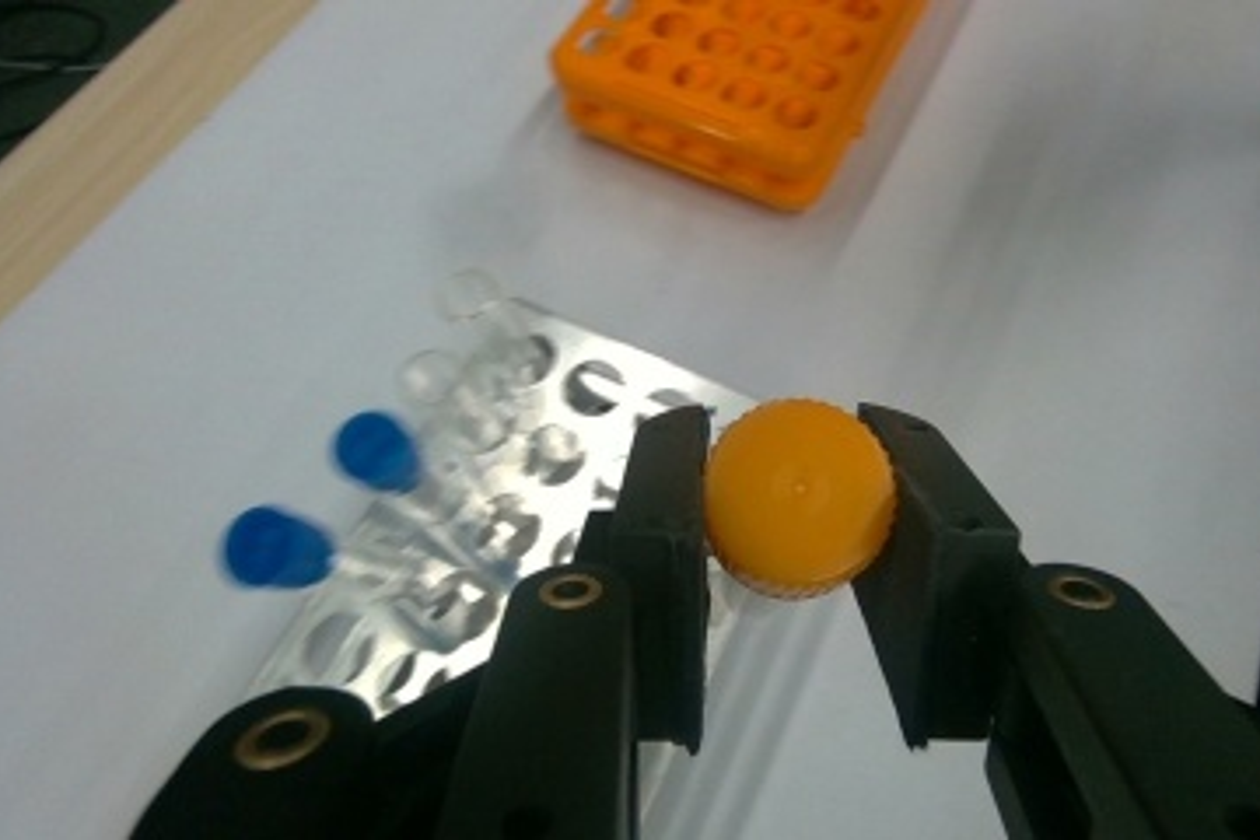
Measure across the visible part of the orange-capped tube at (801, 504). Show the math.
Actual size ≈ 2.3 cm
Opposite edges: (801, 400), (801, 596)
Size in pixels = 596 - 400 = 196 px
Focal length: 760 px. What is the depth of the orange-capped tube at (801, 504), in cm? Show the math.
Distance from the camera = focal length * actual size / size in pixels = 760 * 2.3 / 196 = 8.9 cm
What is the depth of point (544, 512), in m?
0.205
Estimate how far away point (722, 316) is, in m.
0.316
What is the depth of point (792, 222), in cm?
33.5
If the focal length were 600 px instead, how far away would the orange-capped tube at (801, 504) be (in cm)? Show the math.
Distance from the camera = focal length * actual size / size in pixels = 600 * 2.3 / 196 = 7.0 cm
